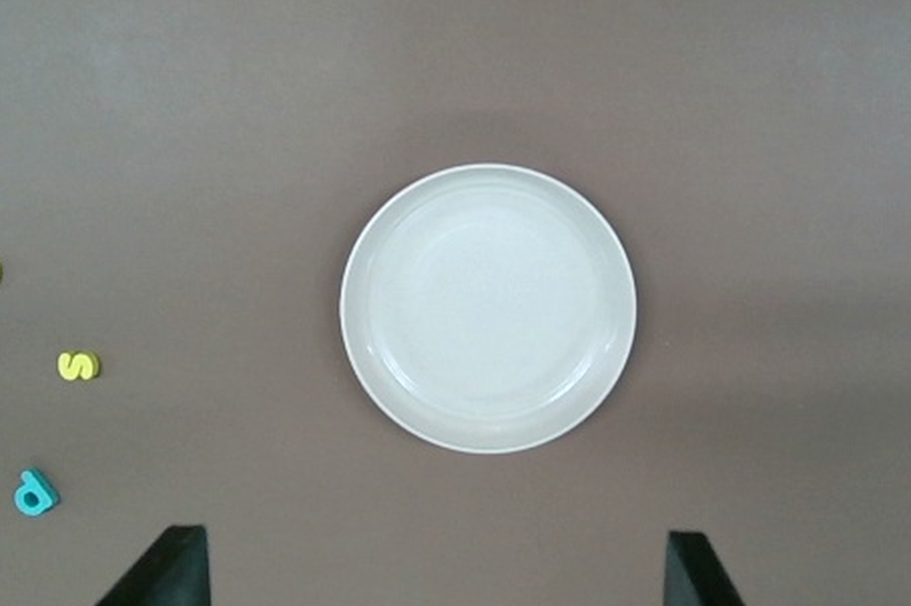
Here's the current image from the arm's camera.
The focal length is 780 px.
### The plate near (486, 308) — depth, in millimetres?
538 mm

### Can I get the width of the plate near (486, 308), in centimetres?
19.9 cm

